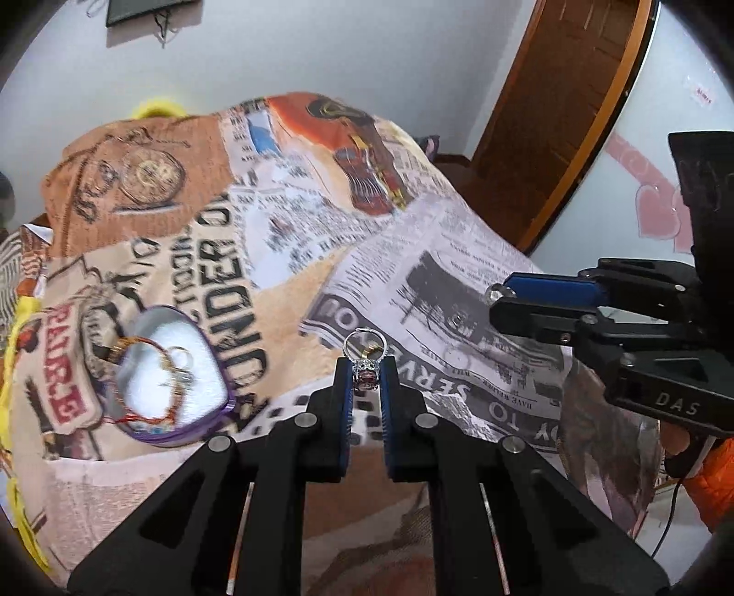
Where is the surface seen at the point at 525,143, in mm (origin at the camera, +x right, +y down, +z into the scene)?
(1033, -996, 1449)

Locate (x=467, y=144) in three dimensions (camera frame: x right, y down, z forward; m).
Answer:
(0.781, -1.185, 1.897)

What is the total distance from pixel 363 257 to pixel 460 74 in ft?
6.082

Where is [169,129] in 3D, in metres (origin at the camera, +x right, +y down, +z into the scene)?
(-0.418, -0.348, 0.403)

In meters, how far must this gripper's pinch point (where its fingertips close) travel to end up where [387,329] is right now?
0.068

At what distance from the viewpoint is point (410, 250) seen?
0.892 feet

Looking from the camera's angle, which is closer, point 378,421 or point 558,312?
point 558,312

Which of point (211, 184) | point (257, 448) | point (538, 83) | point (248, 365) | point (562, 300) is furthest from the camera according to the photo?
point (538, 83)

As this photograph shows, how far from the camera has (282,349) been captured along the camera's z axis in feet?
0.629

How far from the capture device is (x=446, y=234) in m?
0.313

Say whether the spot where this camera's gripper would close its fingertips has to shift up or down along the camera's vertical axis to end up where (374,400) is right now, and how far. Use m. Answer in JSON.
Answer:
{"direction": "down", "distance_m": 0.028}

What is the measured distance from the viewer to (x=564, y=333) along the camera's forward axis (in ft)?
0.324

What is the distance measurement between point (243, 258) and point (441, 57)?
172.6 cm

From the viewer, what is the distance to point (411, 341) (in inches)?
7.78

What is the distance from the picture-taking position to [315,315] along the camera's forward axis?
0.199 m

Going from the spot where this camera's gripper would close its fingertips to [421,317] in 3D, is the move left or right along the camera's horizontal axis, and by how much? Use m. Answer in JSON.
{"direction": "right", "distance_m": 0.042}

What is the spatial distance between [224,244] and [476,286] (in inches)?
10.22

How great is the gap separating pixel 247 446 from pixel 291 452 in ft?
0.059

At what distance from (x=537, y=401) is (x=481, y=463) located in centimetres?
14.9

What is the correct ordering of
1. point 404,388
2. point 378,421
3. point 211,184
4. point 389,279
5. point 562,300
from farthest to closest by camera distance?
point 211,184, point 389,279, point 378,421, point 562,300, point 404,388

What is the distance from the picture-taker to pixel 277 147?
490 millimetres

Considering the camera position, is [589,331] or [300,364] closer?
[589,331]

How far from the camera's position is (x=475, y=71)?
4.360 ft

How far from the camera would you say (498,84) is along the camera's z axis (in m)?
1.418

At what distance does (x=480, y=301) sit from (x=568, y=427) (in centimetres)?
14.4

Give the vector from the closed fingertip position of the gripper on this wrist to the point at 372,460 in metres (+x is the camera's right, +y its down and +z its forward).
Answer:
(0.002, 0.056, 0.006)

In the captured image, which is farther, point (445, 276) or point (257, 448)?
point (445, 276)
